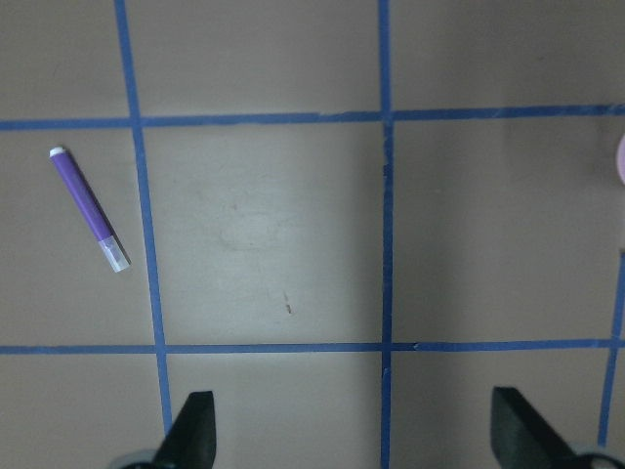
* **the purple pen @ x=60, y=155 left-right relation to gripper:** Left
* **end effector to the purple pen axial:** 0.288 m
